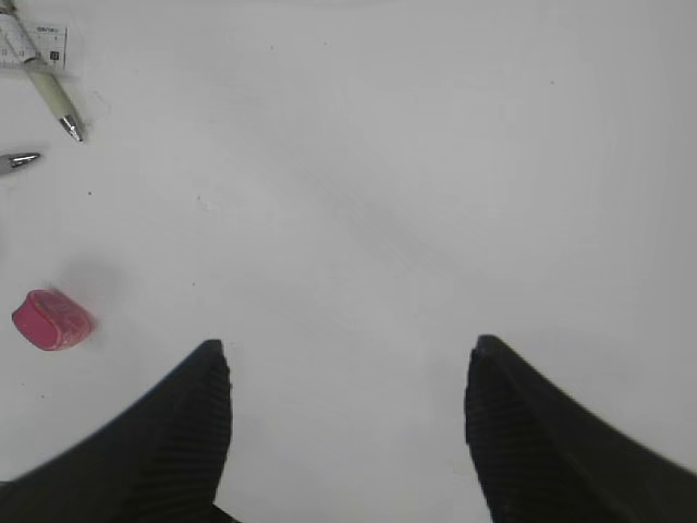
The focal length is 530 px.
In the photo, the pink sharpener located at 50,319 is found to the left of the gripper.
The axial distance from the jaws to the pink sharpener located at 50,319 is 16.8 centimetres.
